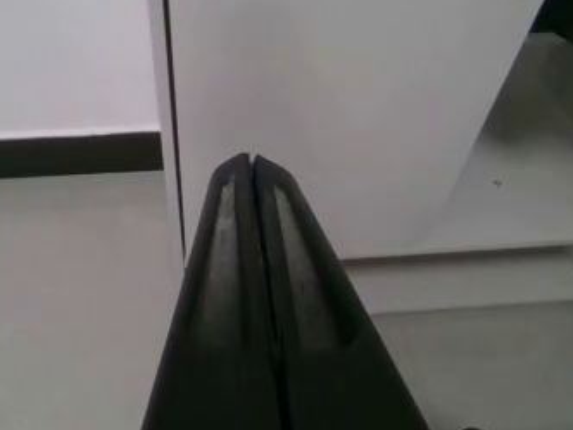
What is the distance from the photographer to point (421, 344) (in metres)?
0.598

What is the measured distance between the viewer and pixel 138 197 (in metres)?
0.648

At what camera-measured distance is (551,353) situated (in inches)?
24.12

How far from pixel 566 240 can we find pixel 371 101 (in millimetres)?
278

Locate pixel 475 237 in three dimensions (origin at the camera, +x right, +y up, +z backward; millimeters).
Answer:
(164, -19, -524)

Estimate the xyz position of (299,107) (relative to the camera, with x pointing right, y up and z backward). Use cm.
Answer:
(0.7, 6.6, -35.0)

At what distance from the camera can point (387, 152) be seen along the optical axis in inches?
15.73

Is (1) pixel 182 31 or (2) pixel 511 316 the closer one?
(1) pixel 182 31

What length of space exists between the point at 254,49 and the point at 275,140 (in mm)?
74

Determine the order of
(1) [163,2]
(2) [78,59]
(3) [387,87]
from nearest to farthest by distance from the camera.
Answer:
(1) [163,2] → (3) [387,87] → (2) [78,59]

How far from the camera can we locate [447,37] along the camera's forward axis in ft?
1.082

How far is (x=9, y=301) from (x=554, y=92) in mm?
620

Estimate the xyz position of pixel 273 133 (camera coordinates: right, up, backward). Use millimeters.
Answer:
(-10, 52, -363)

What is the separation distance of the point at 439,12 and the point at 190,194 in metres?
0.195

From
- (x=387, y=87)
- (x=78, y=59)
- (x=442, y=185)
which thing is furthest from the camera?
(x=78, y=59)

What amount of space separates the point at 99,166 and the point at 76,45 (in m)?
0.163

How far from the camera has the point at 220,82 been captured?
0.322 metres

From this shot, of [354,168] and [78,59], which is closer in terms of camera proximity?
[354,168]

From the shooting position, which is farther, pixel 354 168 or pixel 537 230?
pixel 537 230

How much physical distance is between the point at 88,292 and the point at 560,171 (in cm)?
48.6

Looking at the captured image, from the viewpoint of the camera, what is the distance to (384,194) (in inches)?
17.18

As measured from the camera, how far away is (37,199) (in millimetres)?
631

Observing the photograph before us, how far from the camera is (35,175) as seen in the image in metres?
0.645
